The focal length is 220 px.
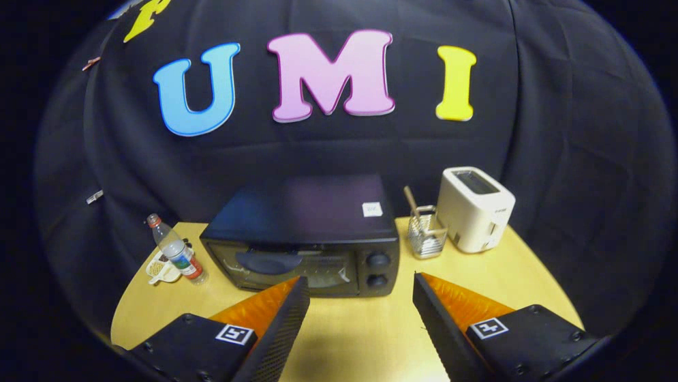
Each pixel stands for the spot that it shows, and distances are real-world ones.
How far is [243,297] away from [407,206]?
0.679 meters

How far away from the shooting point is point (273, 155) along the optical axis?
0.688 metres

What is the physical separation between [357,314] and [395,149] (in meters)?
0.575

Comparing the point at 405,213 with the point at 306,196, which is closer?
the point at 306,196

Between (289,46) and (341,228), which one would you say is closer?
(341,228)

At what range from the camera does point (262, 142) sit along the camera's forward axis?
2.170 ft

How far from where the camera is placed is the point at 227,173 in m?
0.704

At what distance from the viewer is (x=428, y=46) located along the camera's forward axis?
0.499m

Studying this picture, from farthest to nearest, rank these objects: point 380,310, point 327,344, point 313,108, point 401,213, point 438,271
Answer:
point 401,213 > point 313,108 > point 438,271 > point 380,310 > point 327,344

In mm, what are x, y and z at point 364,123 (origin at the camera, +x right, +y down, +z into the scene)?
(78, -241, 649)

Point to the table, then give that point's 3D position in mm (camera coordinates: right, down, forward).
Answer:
(354, 344), at (18, 325, 306)

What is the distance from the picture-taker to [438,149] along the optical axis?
2.321ft

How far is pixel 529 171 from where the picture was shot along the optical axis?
644 millimetres

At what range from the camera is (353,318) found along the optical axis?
1.187 feet

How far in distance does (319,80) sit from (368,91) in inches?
6.09

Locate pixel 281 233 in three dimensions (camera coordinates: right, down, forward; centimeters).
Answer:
(-9.5, 8.0, 34.6)

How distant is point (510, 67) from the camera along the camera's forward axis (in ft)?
1.671

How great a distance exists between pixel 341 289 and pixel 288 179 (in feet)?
1.067
